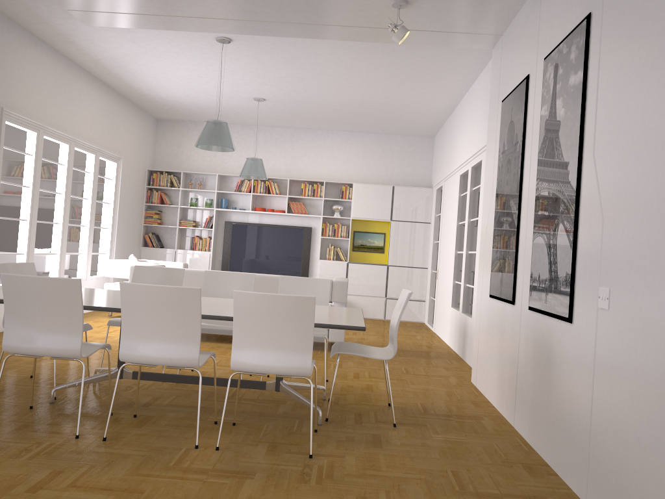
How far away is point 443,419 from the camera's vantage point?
169 inches

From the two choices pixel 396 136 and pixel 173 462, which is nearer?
pixel 173 462

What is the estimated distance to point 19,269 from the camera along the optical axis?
4452 mm

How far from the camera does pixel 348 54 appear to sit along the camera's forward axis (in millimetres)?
6739

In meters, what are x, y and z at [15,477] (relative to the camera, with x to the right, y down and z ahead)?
(-1.51, 1.15, 2.75)

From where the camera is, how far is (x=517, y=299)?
433cm

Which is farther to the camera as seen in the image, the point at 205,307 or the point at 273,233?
the point at 273,233

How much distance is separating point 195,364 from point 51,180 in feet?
17.3

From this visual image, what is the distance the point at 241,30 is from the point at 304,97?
307 cm

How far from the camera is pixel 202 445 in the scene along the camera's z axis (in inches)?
133

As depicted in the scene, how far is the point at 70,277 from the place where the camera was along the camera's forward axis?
8232 millimetres

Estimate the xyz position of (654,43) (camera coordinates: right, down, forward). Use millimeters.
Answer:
(1427, -859, 2549)

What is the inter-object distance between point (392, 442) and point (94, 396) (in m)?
2.22

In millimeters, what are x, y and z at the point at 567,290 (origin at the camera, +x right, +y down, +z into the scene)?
(1352, 307, 3316)

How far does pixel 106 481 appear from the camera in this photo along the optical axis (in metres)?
2.79

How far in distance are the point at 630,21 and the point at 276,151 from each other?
869 centimetres

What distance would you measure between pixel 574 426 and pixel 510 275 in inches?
61.6

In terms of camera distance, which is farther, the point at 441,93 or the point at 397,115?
the point at 397,115

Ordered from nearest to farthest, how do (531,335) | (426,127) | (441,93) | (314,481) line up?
(314,481) < (531,335) < (441,93) < (426,127)

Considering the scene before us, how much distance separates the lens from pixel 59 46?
7201 mm

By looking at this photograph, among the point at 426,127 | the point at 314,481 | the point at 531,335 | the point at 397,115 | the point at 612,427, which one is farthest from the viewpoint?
the point at 426,127

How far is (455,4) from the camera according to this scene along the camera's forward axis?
4832 mm

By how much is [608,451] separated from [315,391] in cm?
174
